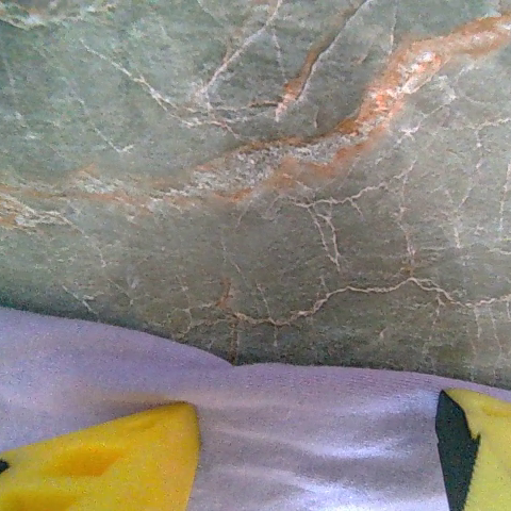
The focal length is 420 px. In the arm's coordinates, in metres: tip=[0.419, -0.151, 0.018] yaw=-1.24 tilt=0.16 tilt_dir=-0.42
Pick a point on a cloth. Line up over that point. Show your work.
Cloth: pixel (324, 439)
Spot straight below the gripper: (316, 411)
Offset right in the image: about 0.001 m
Offset up in the image: about -0.006 m
Image right, in the arm's axes = (cos(yaw), sin(yaw)) = (cos(-1.24), sin(-1.24)) = (0.325, -0.946)
Image up, in the arm's axes = (-sin(yaw), cos(yaw)) = (0.946, 0.325)
Move = offset right * image right + offset up * image up = 0.001 * (0.325, -0.946) + (-0.006) * (0.946, 0.325) = (-0.005, -0.003) m
Goal = tip + move = (0.419, -0.151) + (-0.005, -0.003) = (0.414, -0.154) m
Distance to move = sqrt((-0.005)^2 + (-0.003)^2) = 0.006 m
Lined up before the move (within 0.02 m)? 0.006 < 0.02, so yes
